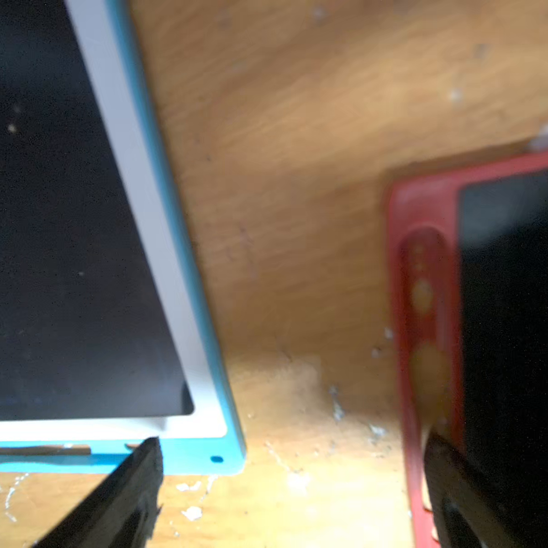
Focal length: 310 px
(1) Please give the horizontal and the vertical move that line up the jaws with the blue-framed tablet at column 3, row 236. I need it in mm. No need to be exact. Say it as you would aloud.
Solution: seventy-nine millimetres left and fifty-nine millimetres up
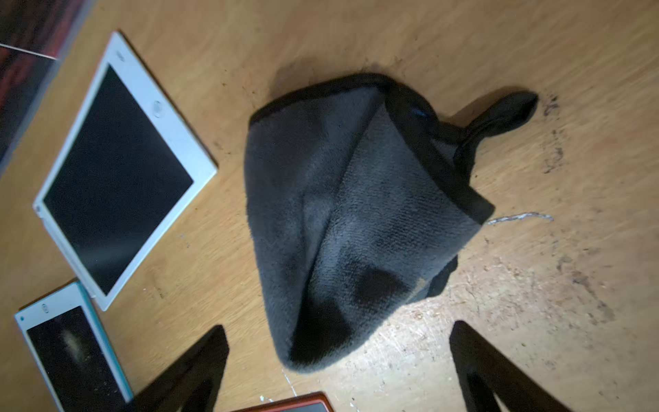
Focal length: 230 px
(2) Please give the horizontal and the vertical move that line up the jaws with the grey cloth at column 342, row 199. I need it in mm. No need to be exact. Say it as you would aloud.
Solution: seven millimetres right and twenty-seven millimetres up
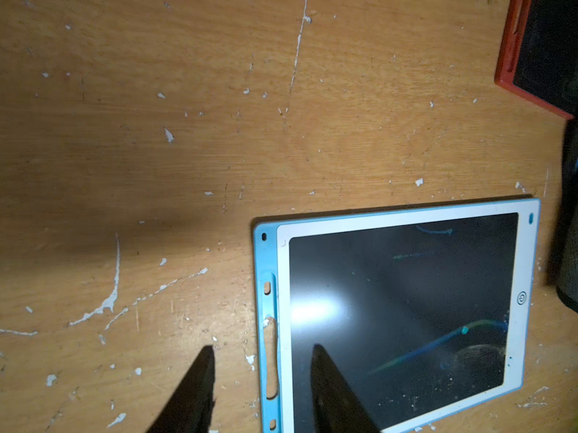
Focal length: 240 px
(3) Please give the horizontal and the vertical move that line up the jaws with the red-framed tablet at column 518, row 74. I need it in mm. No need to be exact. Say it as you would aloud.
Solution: two hundred twenty-five millimetres right and ninety-seven millimetres up
